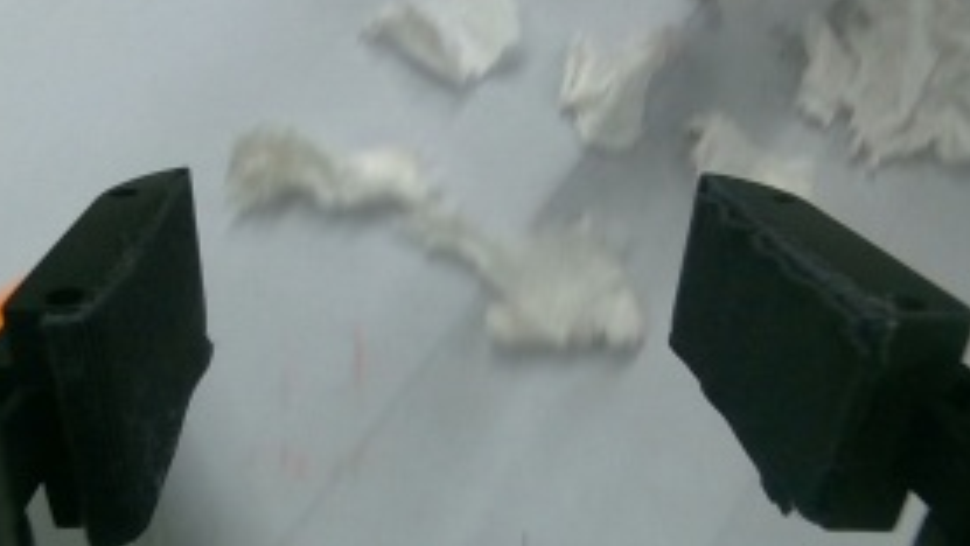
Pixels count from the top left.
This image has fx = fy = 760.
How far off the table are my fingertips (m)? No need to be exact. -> The drop is 0.12m.
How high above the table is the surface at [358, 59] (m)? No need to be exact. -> It's 0.00m up.
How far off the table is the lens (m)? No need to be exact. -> The camera is at 0.21m.
